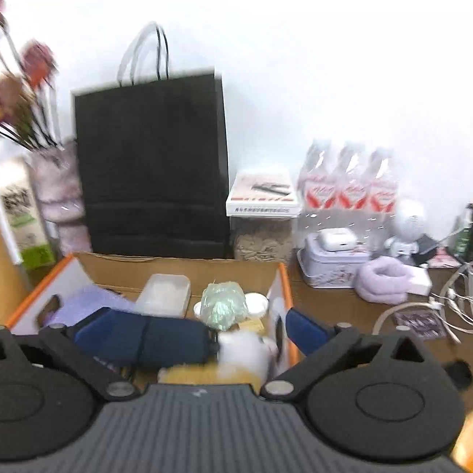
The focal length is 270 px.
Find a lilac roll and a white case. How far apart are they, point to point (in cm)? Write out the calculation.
Lilac roll: at (384, 278), depth ≈ 33.9 cm
White case: at (166, 293), depth ≈ 36.3 cm
Gap in the image plane ≈ 32.3 cm
Depth gap = 36.3 - 33.9 = 2.4 cm
Straight-line distance = √(gap in the image plane² + depth gap²) = √(32.3² + 2.4²) = 32.4 cm
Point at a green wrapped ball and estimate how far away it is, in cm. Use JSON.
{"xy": [224, 304], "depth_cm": 31.9}
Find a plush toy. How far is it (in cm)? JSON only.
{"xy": [250, 351], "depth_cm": 25.8}
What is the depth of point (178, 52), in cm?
39.2
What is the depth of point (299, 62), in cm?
36.1
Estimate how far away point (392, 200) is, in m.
0.40
